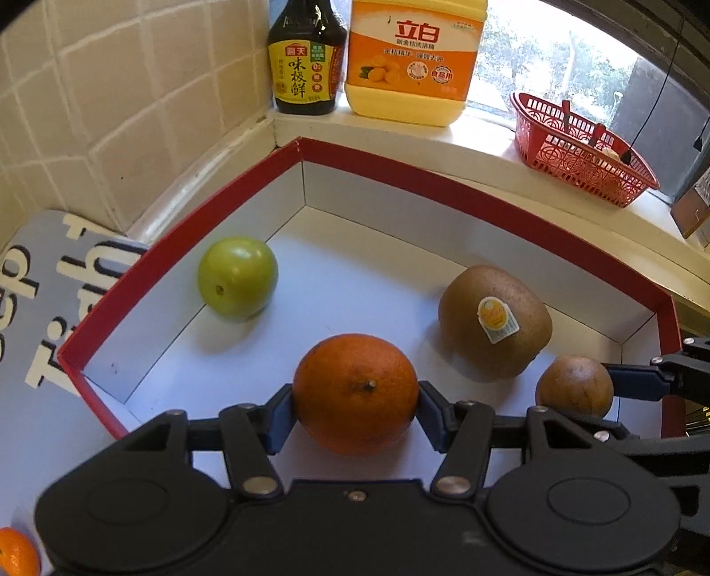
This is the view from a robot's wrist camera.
Query: is the sticker at pixel (493,324) behind the dark sauce bottle at pixel (306,58) depth-wise
Result: No
Query: Compare the depth of the spot at pixel (325,458) and the yellow detergent jug at pixel (413,62); which is closer to the camera?
Result: The spot at pixel (325,458)
Query: Depth to the green round fruit at pixel (238,277), please.
Result: 17.4 centimeters
Query: What depth would a depth sensor at the camera report for the red plastic basket at pixel (581,155)?
Result: 26.7 centimeters
Query: Now determine: the spot at pixel (497,132) or the spot at pixel (409,184), which is farther from the camera?
Result: The spot at pixel (497,132)
Query: How far off is the red plastic basket at pixel (581,155) from the sticker at pixel (493,324)?
Result: 27.2 centimeters
